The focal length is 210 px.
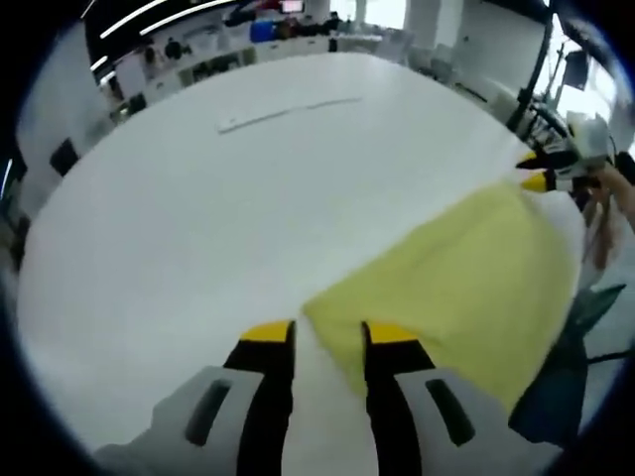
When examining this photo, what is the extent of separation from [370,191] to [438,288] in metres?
0.127

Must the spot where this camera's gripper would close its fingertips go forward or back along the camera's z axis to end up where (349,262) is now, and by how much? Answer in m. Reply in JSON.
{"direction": "forward", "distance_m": 0.061}

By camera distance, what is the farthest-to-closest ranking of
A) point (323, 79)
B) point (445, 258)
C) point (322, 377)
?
point (323, 79) → point (445, 258) → point (322, 377)

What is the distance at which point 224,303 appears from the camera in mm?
162

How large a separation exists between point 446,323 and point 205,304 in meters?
0.212

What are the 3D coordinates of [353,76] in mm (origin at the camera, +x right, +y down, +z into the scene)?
(80, -452, 485)

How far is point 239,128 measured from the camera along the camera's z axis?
0.315 metres

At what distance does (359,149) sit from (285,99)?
23.8 cm

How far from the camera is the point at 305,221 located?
8.20 inches

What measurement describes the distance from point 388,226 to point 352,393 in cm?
15.7

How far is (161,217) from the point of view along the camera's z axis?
8.33 inches

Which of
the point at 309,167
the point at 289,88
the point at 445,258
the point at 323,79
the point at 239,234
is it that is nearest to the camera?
the point at 445,258

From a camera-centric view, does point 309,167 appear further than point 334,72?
No

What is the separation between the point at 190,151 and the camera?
28.6 cm

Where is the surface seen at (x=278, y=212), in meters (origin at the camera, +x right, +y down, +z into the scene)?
(-0.050, -0.021, 0.215)

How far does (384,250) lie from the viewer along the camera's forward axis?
19.2cm

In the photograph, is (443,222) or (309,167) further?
(309,167)

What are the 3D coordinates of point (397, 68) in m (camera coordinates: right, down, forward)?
(0.280, -0.646, 0.609)

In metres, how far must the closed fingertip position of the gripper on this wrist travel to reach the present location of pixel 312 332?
0.040

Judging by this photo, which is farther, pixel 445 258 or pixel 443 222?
pixel 443 222

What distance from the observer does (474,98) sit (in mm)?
2618

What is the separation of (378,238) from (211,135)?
332 millimetres

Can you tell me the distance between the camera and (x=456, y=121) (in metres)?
0.365

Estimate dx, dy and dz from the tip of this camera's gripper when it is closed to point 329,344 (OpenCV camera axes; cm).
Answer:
(0.5, 3.5, 2.1)

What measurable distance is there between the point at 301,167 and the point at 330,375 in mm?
227

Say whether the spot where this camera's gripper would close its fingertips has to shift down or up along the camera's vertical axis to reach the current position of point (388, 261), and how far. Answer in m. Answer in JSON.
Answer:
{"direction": "up", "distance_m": 0.025}

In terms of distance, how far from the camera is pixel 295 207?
8.58 inches
